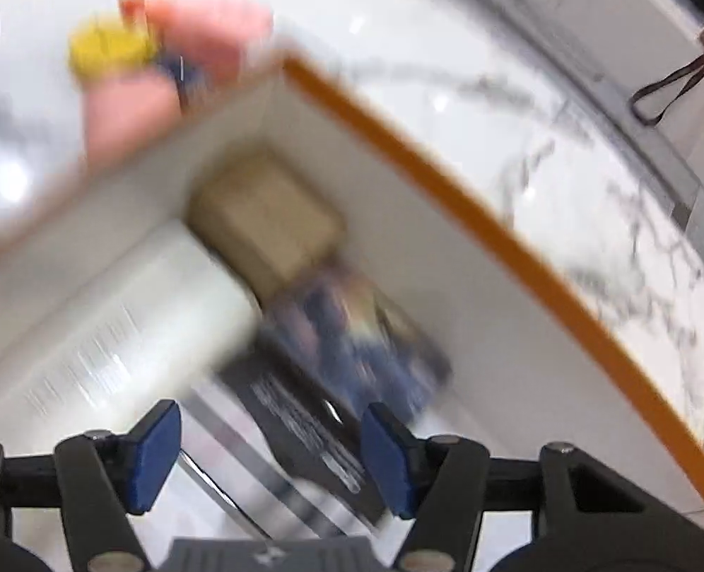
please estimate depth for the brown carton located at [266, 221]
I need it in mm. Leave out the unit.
216
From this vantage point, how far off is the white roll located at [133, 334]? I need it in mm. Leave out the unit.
207
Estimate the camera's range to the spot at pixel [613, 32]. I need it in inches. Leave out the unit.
51.9
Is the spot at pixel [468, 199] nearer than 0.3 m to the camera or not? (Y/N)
Y
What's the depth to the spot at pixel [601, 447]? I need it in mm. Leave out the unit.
223
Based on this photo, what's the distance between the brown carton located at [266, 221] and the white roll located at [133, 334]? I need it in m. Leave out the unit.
0.073
